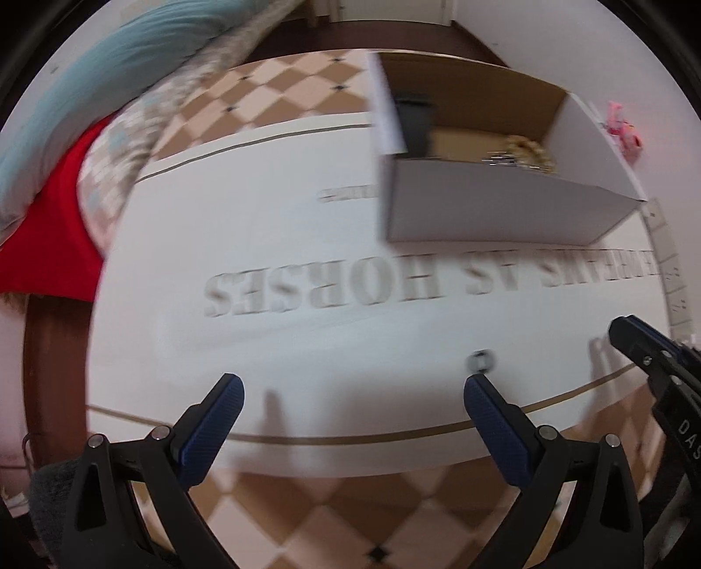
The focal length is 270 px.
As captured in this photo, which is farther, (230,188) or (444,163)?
(230,188)

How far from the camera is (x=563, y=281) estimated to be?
14.7 cm

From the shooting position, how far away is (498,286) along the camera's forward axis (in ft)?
0.487

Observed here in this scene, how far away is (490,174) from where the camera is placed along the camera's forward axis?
9.6 cm

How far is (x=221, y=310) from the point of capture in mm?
154

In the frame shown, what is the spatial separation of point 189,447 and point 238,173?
195 mm

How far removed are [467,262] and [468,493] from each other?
14.0 cm

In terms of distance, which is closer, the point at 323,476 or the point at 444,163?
the point at 444,163

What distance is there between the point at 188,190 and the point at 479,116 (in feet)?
0.835

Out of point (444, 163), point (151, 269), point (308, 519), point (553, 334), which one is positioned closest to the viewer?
point (444, 163)

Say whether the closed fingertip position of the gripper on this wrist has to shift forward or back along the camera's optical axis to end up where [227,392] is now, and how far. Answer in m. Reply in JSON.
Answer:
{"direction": "back", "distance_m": 0.035}

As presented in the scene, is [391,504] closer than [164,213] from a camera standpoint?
Yes

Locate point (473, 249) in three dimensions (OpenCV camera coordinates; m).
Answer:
(0.076, -0.030, 0.156)

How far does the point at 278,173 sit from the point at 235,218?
4.7 cm

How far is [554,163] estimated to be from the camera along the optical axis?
175 millimetres

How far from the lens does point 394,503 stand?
0.383 feet

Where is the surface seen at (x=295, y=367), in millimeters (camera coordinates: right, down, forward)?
(-31, 38, 142)

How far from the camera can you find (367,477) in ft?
0.403

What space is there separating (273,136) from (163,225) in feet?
0.394

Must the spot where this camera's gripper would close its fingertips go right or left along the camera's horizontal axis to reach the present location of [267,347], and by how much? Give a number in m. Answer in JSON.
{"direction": "left", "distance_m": 0.048}

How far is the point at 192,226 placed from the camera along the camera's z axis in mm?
174

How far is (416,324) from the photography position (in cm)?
14.5

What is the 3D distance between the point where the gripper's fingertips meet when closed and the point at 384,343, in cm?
2.4

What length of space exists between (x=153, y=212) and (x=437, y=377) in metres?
0.258

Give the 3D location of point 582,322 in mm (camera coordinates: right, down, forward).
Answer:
(162, 18, 138)

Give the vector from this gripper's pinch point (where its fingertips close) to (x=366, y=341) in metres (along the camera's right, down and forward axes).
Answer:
(0.008, -0.011, 0.014)

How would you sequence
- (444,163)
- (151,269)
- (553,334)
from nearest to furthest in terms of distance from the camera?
(444,163) → (553,334) → (151,269)
